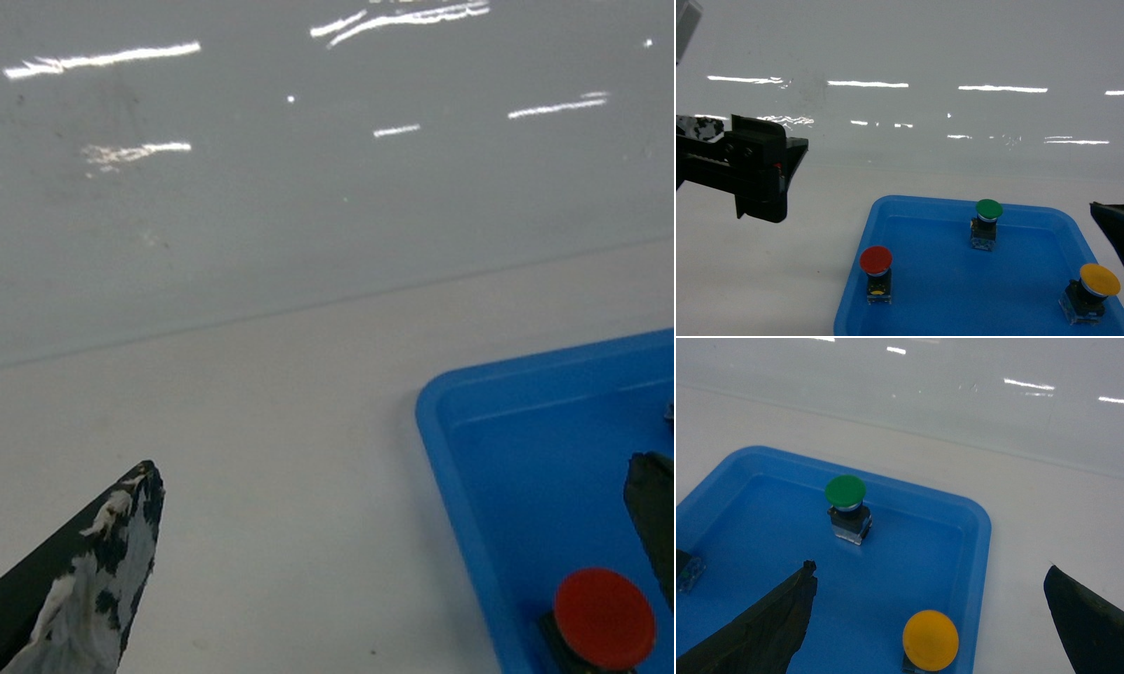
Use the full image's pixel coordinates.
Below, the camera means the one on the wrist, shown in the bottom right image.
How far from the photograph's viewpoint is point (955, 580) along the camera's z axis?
30.3 centimetres

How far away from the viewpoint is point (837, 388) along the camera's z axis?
18.30 inches

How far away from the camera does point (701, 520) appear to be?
1.041 feet

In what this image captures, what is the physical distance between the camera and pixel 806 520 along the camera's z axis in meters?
0.341

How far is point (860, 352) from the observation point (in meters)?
0.425

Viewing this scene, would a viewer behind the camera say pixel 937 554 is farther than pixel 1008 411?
No

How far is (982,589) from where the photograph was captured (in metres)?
0.268

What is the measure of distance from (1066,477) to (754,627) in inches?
17.96

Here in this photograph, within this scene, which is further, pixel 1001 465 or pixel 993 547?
pixel 1001 465

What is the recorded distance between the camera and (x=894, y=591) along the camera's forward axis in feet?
0.962

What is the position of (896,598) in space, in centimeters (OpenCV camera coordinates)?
(-1.0, 9.0, 28.9)

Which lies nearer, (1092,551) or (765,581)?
(765,581)

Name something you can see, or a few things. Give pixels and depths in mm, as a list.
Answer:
- yellow button [929,641]: 196 mm
- green-capped button [845,492]: 271 mm

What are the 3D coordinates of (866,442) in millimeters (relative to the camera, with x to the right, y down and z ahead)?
(-63, -108, 445)

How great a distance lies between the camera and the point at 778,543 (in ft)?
1.054

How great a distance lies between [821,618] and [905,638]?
0.112 metres

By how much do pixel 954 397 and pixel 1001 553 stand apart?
248mm

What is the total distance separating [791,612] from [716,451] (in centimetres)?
43.2
